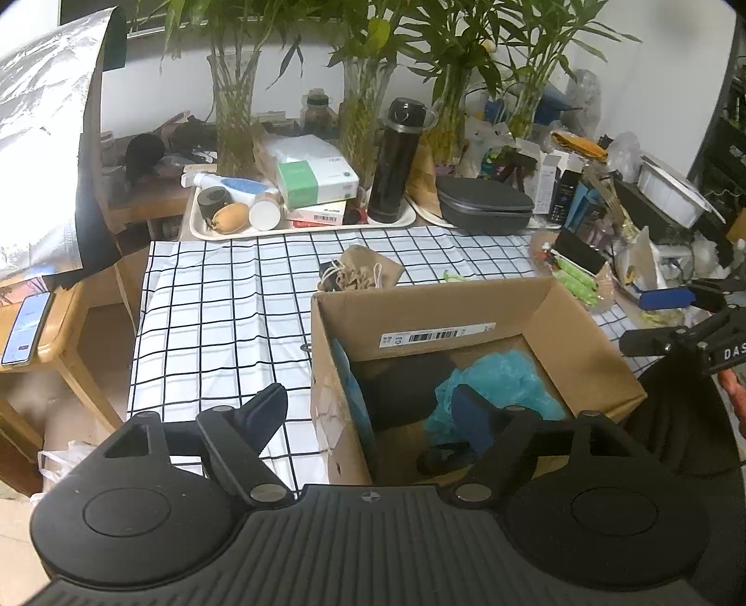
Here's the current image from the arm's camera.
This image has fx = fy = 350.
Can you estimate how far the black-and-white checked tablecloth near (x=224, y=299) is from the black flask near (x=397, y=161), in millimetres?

370

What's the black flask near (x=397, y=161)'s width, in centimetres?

6.2

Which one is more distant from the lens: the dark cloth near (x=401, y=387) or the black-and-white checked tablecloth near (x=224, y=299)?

black-and-white checked tablecloth

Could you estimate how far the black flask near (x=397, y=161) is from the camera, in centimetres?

57.1

